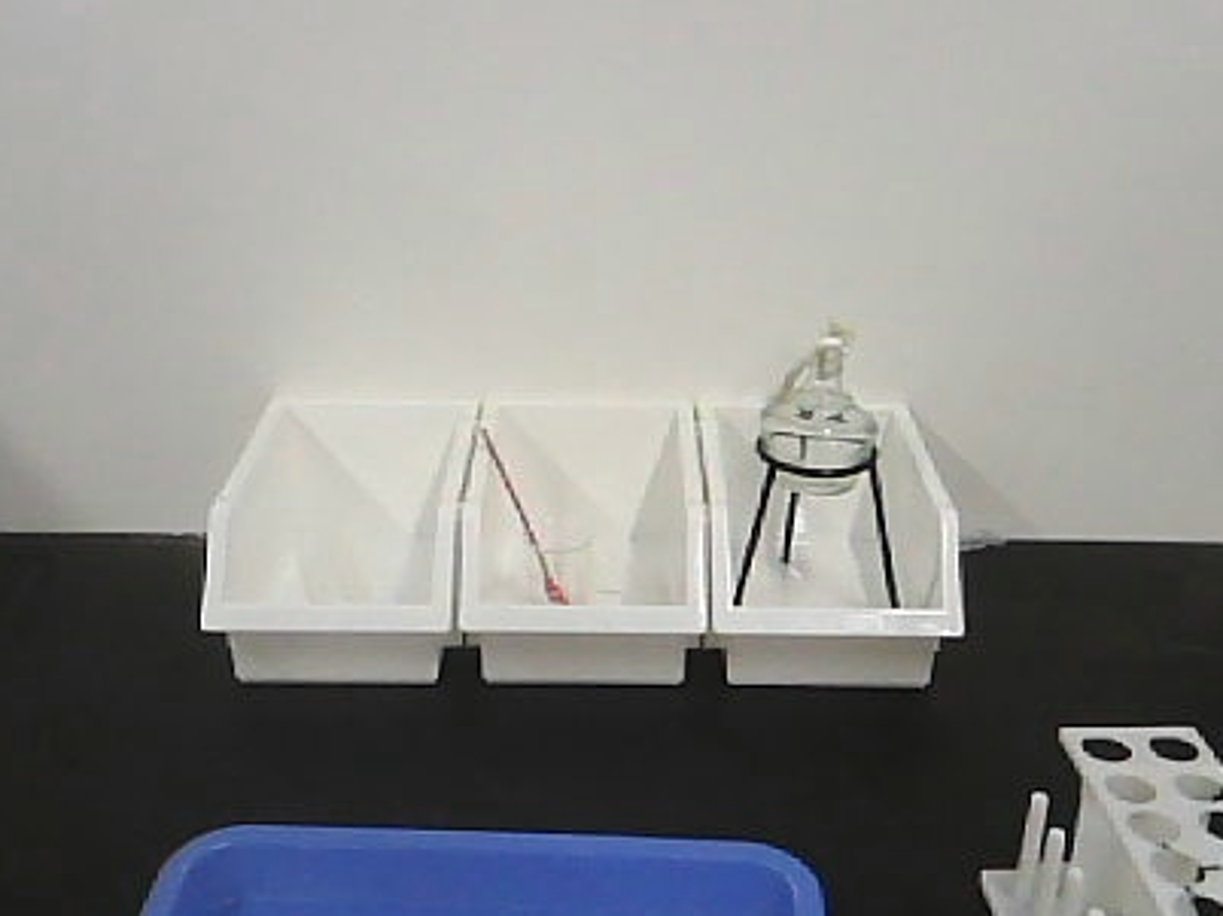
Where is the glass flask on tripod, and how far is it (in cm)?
(819, 436), 100.5 cm
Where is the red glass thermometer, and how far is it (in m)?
(549, 579), 1.041 m
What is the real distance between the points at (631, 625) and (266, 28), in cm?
46.9
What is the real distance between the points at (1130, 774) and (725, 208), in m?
0.49
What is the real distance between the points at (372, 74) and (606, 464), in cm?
32.1
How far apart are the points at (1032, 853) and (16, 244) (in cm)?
79.8
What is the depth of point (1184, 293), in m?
1.07
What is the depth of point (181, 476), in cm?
113.5
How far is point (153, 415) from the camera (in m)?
1.11
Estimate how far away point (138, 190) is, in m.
1.05
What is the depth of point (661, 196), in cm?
104.2
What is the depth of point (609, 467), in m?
1.11
